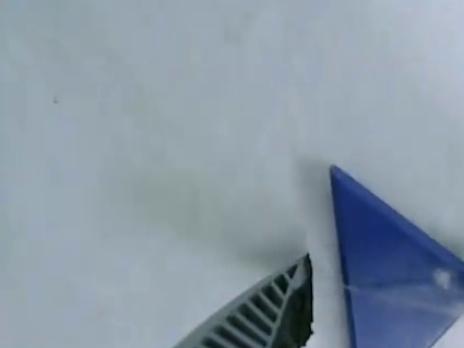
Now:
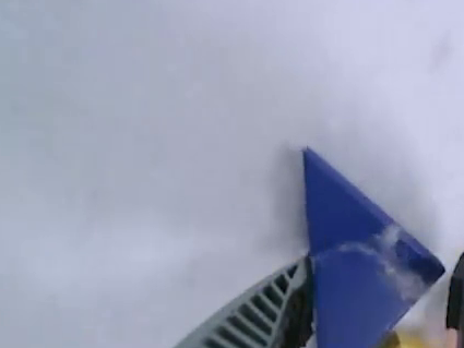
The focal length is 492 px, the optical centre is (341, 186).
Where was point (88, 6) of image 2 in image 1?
[244, 43]
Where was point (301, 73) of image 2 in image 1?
[430, 172]
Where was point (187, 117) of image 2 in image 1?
[303, 180]
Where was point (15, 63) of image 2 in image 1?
[144, 75]
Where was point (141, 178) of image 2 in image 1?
[235, 225]
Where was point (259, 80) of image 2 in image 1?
[387, 166]
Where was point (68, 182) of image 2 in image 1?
[158, 208]
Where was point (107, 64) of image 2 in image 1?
[242, 107]
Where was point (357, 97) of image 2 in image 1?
out of view
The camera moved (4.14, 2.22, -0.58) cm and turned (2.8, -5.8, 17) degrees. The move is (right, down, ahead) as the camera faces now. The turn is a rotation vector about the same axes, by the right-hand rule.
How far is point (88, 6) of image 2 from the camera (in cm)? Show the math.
Same point in image 1: (244, 43)
Lens distortion: small
With the camera's turn undone = (244, 43) rotated by (-2.8, 5.8, -17) degrees = (262, 97)
Disparity in x = 262 - 88 = 174 px
Pixels from centre = 262 - 341 = -79 px
Depth = (focal length * move right - pixels from centre * move ahead) / disparity = (492 * 4.14 - (-79) * (-0.58)) / 174 = (2036.88 - 45.82) / 174 = 1991.06 / 174 = 11.4 cm
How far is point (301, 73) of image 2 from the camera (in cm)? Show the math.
Same point in image 1: (430, 172)
Lens distortion: small
With the camera's turn undone = (430, 172) rotated by (-2.8, 5.8, -17) degrees = (477, 162)
Disparity in x = 477 - 301 = 176 px
Pixels from centre = 477 - 341 = 136 px
Depth = (focal length * move right - pixels from centre * move ahead) / disparity = (492 * 4.14 - 136 * (-0.58)) / 176 = (2036.88 - (-78.88)) / 176 = 2115.76 / 176 = 12.0 cm
